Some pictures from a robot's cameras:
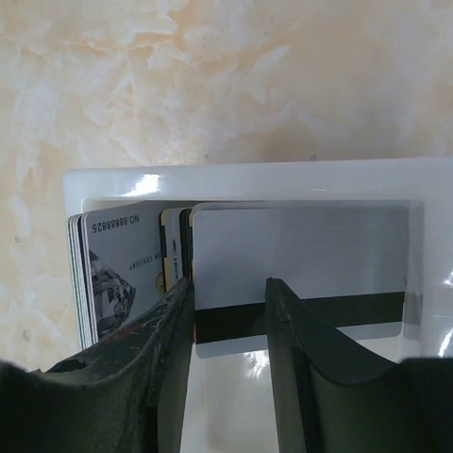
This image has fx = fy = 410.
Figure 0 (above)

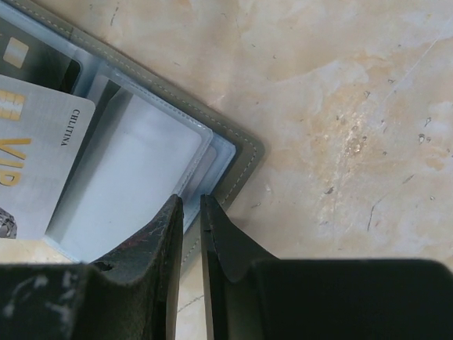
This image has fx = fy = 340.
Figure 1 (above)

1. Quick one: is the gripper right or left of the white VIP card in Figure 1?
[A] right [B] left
A
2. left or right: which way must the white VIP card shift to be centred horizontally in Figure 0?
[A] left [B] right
A
